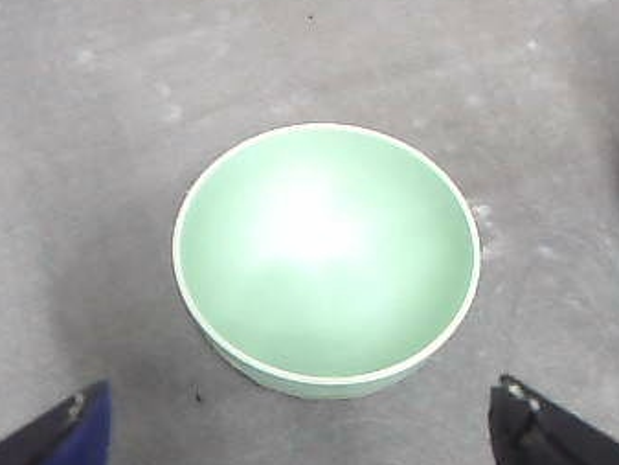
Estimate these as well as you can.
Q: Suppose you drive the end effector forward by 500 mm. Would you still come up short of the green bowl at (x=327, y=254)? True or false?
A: false
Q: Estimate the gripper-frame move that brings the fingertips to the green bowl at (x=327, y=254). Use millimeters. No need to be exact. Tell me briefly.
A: It's 15 mm right, 106 mm down and 333 mm forward.
